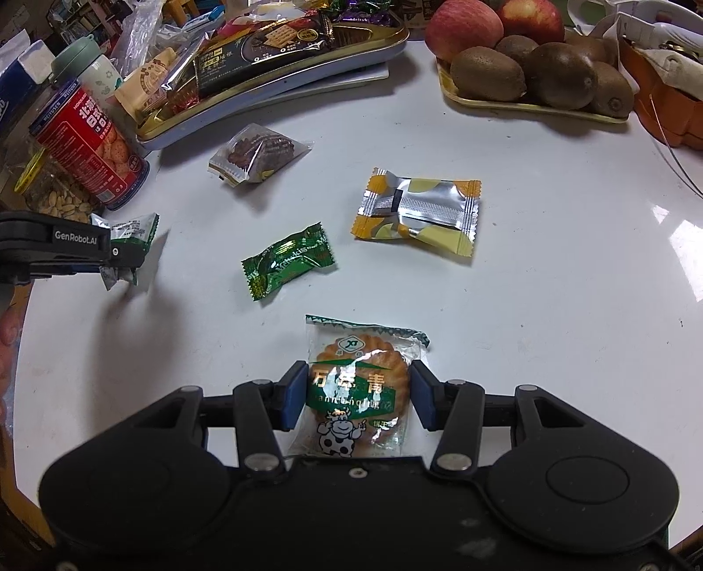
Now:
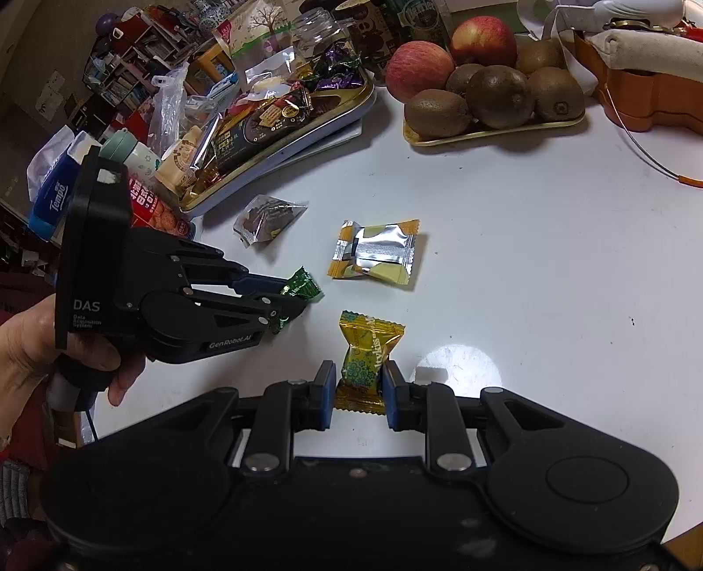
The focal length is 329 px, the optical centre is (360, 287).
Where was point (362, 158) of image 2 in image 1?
[384, 105]
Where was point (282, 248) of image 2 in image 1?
[276, 194]
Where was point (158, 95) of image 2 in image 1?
[130, 17]
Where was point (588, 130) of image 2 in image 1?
[628, 132]
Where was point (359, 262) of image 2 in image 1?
[403, 221]
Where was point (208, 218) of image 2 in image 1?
[168, 155]
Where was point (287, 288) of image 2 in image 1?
[290, 245]
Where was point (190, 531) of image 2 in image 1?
on the gripper
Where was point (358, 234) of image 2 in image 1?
[401, 185]
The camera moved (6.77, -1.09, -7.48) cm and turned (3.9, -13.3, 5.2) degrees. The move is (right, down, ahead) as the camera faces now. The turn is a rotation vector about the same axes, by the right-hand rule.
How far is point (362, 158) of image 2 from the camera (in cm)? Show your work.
Same point in image 1: (384, 105)
Lens distortion: too large to triangulate
Estimated depth ≈ 34.2 cm
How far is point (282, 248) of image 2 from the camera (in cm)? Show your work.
Same point in image 1: (276, 194)
Lens distortion: small
With the camera's turn undone = (276, 194) rotated by (-3.9, 13.3, -5.2) degrees = (348, 225)
Parallax in x = 348 - 282 = 66 px
Pixels from centre = 348 - 360 = -12 px
Depth = (focal length × move right - pixels from centre × move ahead) / parallax = (329 × 6.77 - (-12) × (-7.48)) / 66 = (2227.33 - 89.76) / 66 = 2137.57 / 66 = 32.4 cm
